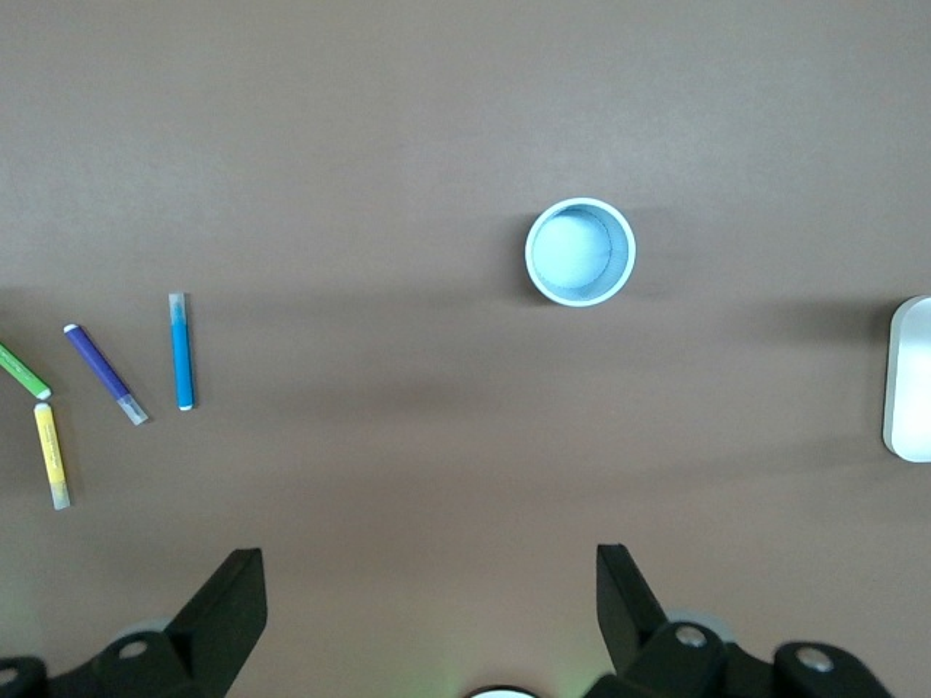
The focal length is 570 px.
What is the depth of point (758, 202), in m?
0.534
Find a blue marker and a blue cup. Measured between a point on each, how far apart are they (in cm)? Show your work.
Blue marker: at (76, 333), depth: about 61.3 cm
Blue cup: at (579, 253), depth: about 55.7 cm
Gap in the image plane: about 54.7 cm
Depth gap = 61.3 - 55.7 = 5.6 cm
Distance = sqrt(gap in the image plane^2 + depth gap^2) = sqrt(54.7^2 + 5.6^2) = 55.0 cm
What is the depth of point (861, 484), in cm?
58.8
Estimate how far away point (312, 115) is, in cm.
55.1
